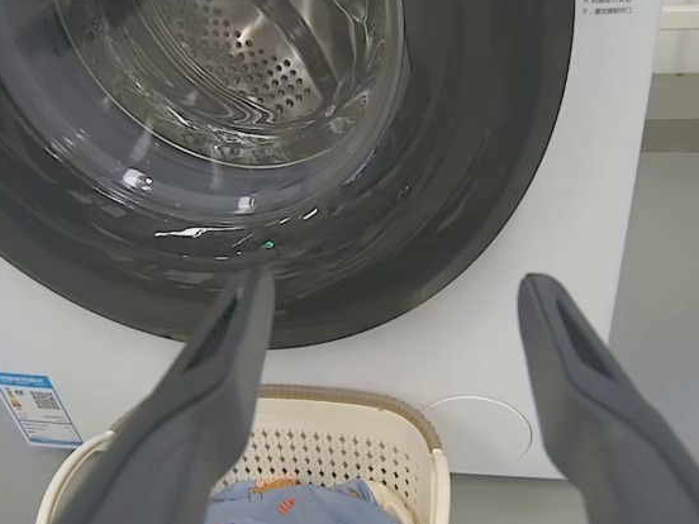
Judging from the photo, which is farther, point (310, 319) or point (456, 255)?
point (310, 319)

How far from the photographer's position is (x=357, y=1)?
38.9 cm

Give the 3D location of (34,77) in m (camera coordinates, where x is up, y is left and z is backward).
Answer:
(0.131, 0.224, -0.441)

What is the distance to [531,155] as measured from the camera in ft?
1.15

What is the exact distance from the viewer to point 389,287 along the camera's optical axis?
433 millimetres

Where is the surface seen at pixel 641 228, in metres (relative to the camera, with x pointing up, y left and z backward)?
(0.049, -0.430, -0.916)

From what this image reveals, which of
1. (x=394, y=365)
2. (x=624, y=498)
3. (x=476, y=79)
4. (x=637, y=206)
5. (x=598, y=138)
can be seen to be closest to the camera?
(x=624, y=498)

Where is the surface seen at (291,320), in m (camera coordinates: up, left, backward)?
(-0.041, 0.041, -0.466)

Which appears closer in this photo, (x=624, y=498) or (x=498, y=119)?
(x=624, y=498)

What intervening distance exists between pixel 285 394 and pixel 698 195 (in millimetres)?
775

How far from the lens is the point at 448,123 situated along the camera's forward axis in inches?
14.31

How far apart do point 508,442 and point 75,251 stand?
0.39 metres

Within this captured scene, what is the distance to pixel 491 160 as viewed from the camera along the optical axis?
362 mm

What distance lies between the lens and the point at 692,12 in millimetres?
1064

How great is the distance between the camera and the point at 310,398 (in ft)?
1.83

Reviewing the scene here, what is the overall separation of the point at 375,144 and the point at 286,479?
13.33 inches

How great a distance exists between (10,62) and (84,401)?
0.33 metres

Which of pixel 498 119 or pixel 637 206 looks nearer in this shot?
pixel 498 119

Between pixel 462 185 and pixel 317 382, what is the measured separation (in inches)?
10.01

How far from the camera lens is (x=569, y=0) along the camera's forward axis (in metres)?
0.29

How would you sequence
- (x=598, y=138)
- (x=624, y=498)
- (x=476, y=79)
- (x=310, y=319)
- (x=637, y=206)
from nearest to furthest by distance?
(x=624, y=498) → (x=476, y=79) → (x=598, y=138) → (x=310, y=319) → (x=637, y=206)

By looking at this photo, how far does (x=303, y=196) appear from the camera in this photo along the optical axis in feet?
1.51

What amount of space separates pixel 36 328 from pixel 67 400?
9.1 centimetres
